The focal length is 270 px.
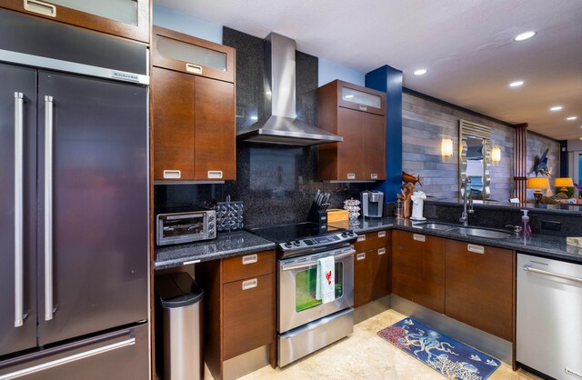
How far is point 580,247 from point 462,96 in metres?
3.34

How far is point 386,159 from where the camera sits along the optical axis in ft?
11.0

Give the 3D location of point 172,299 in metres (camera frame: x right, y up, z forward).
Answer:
(-0.77, -0.71, 1.72)

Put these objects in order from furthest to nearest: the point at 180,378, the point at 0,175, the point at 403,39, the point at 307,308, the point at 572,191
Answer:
the point at 572,191 → the point at 403,39 → the point at 307,308 → the point at 180,378 → the point at 0,175

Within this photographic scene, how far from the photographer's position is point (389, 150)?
3.37m

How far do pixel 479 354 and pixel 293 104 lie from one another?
271cm

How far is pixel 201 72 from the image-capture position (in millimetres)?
1979

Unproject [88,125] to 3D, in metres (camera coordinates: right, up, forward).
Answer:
(-0.98, 0.31, 1.29)

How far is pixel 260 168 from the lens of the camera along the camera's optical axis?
2670 millimetres

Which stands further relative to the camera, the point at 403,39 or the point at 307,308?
the point at 403,39

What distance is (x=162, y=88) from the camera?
1835mm

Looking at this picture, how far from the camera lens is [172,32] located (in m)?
1.89

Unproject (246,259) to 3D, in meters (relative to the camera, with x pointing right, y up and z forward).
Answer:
(-0.31, -0.49, 1.87)

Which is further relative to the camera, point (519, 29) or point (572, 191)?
point (572, 191)

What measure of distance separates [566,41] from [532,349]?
294 cm

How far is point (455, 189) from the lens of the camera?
4.74 m

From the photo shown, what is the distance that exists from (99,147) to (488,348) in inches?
119

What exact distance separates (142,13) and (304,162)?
1924 mm

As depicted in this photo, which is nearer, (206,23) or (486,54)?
(206,23)

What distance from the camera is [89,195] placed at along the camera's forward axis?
130 cm

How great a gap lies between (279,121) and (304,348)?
6.31 ft

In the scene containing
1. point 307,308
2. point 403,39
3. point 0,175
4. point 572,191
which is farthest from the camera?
point 572,191

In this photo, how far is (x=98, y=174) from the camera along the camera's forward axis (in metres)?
1.31
